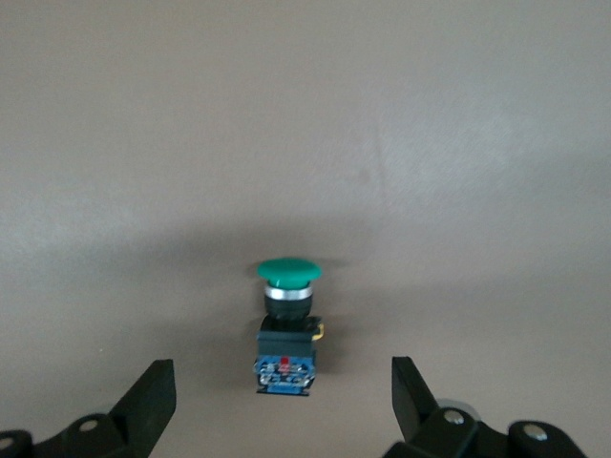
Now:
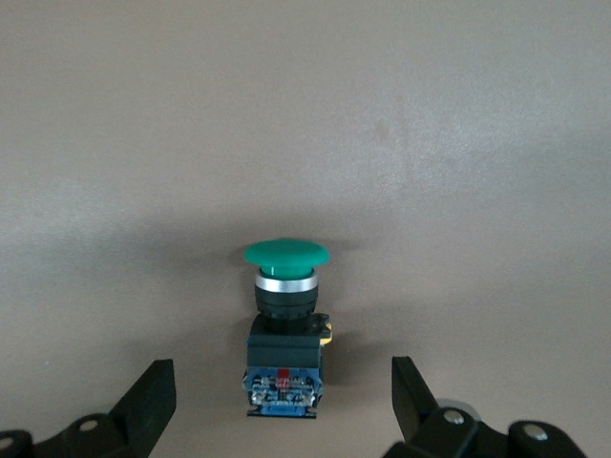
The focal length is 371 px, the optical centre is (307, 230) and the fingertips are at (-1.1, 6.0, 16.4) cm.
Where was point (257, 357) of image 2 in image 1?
[265, 348]
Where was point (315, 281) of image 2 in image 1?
[310, 290]
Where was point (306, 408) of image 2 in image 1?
[302, 388]
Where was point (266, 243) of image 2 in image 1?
[272, 262]
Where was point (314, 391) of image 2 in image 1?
[308, 375]
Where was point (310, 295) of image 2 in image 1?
[306, 301]
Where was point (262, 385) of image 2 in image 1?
[268, 369]
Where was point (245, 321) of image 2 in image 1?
[256, 320]
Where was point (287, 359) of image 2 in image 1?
[288, 350]
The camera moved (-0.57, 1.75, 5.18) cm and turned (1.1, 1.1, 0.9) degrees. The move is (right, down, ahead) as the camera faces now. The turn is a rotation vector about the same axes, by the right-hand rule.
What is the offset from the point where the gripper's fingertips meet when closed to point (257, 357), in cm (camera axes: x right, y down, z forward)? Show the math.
Match in image 1: (265, 348)
Lens distortion: small
With the camera's turn undone = (265, 348) rotated by (-1.1, -1.1, -0.9) degrees = (259, 357)
Parallax in x = 259 - 257 = 2 px, too small to triangulate
Estimated depth ≈ 16.4 cm
Right of the camera = (x - centre x) · depth / focal length = (257 - 307) · 16.4 / 371 = -2.2 cm
Down from the camera = (y - centre y) · depth / focal length = (357 - 230) · 16.4 / 371 = 5.6 cm
Offset = (right, down, depth) - fingertips = (-2.2, 5.6, 16.4) - (-1.1, 6.0, 16.4) = (-1.1, -0.4, 0.0) cm
Would closing now pinch that exact spot? yes
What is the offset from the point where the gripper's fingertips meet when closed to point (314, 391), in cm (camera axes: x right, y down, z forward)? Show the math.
Match in image 1: (308, 375)
Lens distortion: small
With the camera's turn undone = (308, 375) rotated by (-1.1, -1.1, -0.9) degrees = (303, 383)
Parallax in x = 303 - 314 = -11 px
Pixels from centre = 303 - 307 = -4 px
Depth = (focal length · move right - pixels from centre · move ahead) / parallax = (371 · (-0.57) - (-4) · 5.18) / (-11) = (-211.47 - (-20.72)) / (-11) = -190.75 / (-11) = 17.3 cm
Right of the camera = (x - centre x) · depth / focal length = (314 - 307) · 17.3 / 371 = 0.3 cm
Down from the camera = (y - centre y) · depth / focal length = (391 - 230) · 17.3 / 371 = 7.5 cm
Offset = (right, down, depth) - fingertips = (0.3, 7.5, 17.3) - (-1.1, 6.0, 16.4) = (1.4, 1.5, 0.9) cm
Would closing now pinch that exact spot? maybe
